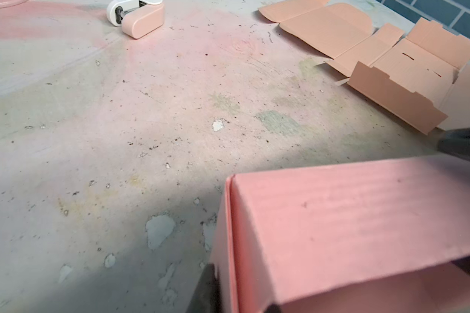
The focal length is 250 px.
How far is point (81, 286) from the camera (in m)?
0.143
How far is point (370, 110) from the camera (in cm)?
30.5
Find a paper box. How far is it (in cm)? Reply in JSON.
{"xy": [412, 74], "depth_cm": 38.8}
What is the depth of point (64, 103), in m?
0.220
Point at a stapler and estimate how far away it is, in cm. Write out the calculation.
Location: (135, 13)
Opposite edges: (111, 22), (164, 9)
Apparent size = √((164 - 111)² + (22 - 9)²) = 55 px
Real size ≈ 6.3 cm
Depth = focal length · real size / apparent size = 250 · 6.3 / 55 = 28.6 cm
